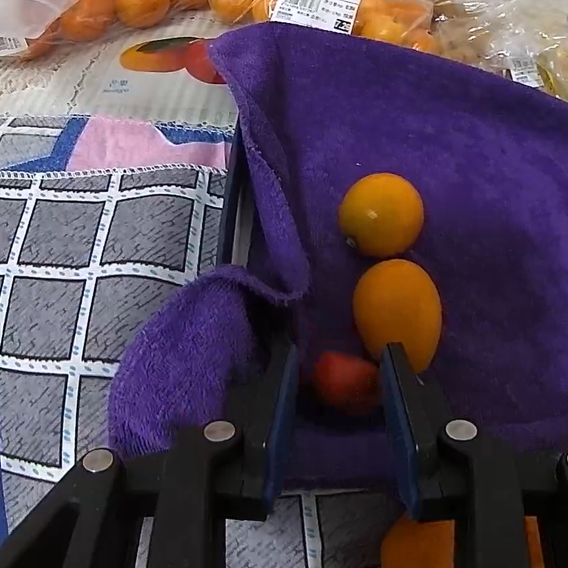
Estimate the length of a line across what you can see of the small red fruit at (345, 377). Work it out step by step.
Physical size ≈ 1.8 cm
Edges: (340, 409), (350, 354)
Size in the image = sqrt((350 - 340)^2 + (409 - 354)^2) = 56 px
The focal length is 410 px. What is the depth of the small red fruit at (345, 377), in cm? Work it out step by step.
Distance from the camera = focal length * physical size / size in the image = 410 * 1.8 / 56 = 13.2 cm
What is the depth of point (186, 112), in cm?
19.4
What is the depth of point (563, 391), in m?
0.163
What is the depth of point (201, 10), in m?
0.251
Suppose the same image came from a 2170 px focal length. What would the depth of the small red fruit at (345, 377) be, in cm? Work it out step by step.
Distance from the camera = focal length * physical size / size in the image = 2170 * 1.8 / 56 = 69.8 cm
